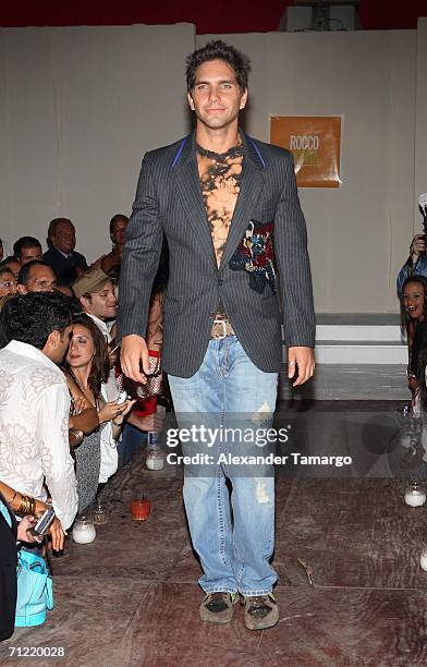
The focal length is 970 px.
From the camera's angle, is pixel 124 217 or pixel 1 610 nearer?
pixel 1 610

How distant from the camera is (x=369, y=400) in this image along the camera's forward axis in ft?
24.8

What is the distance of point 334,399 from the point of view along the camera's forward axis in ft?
25.1

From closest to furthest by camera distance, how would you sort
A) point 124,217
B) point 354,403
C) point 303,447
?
point 303,447, point 354,403, point 124,217

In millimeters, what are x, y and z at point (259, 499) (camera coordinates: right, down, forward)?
(139, 498, 2920)

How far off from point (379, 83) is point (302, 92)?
81 centimetres

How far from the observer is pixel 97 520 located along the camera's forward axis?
4.17 meters

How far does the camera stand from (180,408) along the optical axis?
9.63 ft

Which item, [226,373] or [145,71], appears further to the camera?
[145,71]

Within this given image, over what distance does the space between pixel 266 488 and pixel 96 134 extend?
8048 mm

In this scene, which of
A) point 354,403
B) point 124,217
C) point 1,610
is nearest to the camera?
point 1,610

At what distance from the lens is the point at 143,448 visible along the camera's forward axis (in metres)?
5.41

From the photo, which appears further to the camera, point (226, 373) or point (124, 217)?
point (124, 217)

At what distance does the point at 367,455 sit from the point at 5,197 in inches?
247

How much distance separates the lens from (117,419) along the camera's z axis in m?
4.77

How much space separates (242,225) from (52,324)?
2.90ft

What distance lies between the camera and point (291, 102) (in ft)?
33.9

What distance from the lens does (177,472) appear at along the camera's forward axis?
4969 millimetres

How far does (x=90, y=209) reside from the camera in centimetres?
1047

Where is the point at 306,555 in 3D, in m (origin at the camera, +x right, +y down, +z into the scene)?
(0.36, 0.86, 3.76)

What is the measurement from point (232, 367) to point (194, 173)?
0.59m

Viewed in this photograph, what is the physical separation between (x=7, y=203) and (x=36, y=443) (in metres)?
7.64

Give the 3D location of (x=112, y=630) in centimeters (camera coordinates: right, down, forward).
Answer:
(-31, 92, 301)
